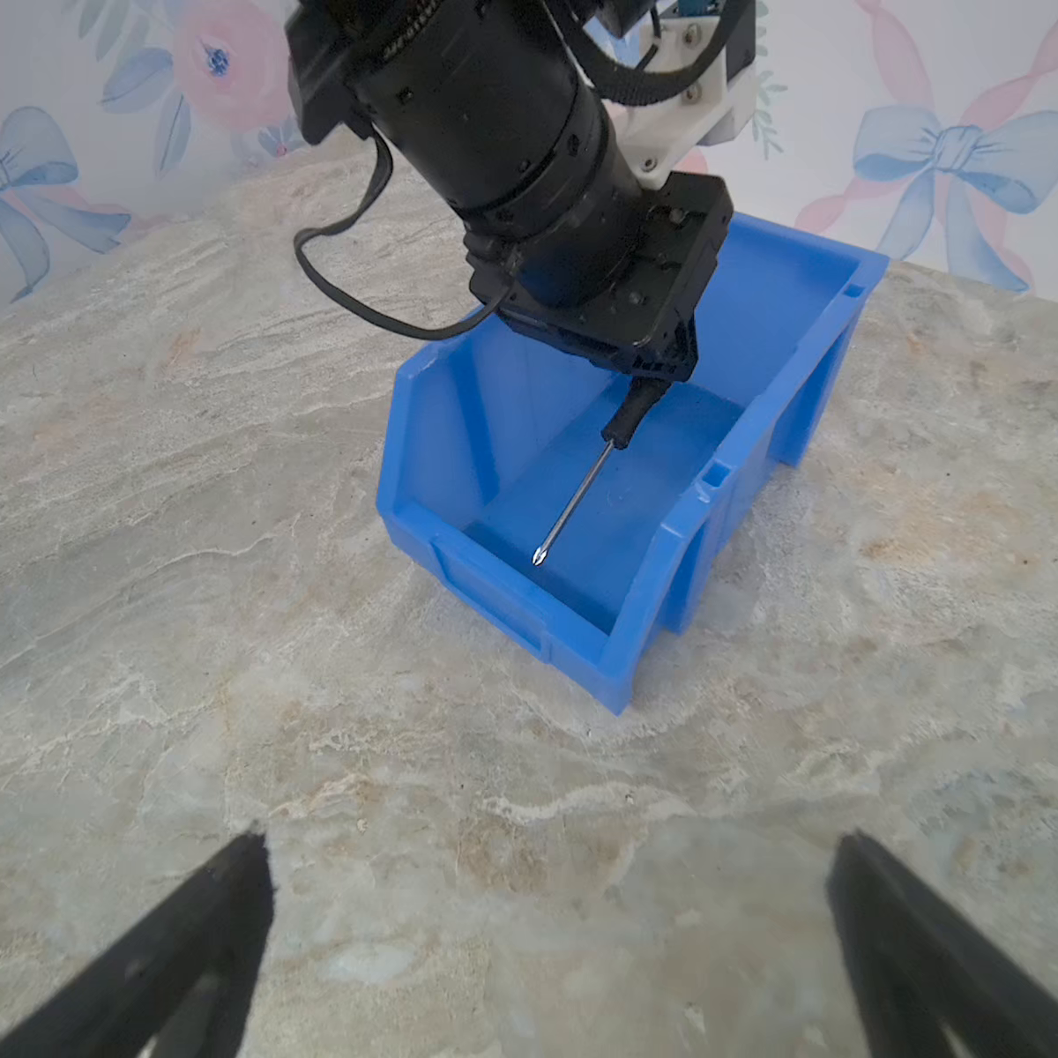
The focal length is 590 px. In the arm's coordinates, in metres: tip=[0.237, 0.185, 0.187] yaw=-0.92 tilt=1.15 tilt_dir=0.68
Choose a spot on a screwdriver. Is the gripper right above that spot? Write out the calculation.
Screwdriver: pixel (623, 424)
Going straight down, the gripper lands at: (574, 967)
Offset right in the image ≈ 0.031 m
Offset up in the image ≈ 0.203 m
Image right, in the arm's axes = (cos(yaw), sin(yaw)) = (cos(-0.92), sin(-0.92)) = (0.606, -0.796)
Image up, in the arm's axes = (-sin(yaw), cos(yaw)) = (0.796, 0.606)
Move = offset right × image right + offset up × image up = 0.031 × (0.606, -0.796) + 0.203 × (0.796, 0.606) = (0.180, 0.098) m
Goal = tip + move = (0.237, 0.185) + (0.180, 0.098) = (0.417, 0.283) m
Distance to move = √(0.180² + 0.098²) = 0.205 m
Lined up (within 0.02 m)? 0.205 ≥ 0.02, so no
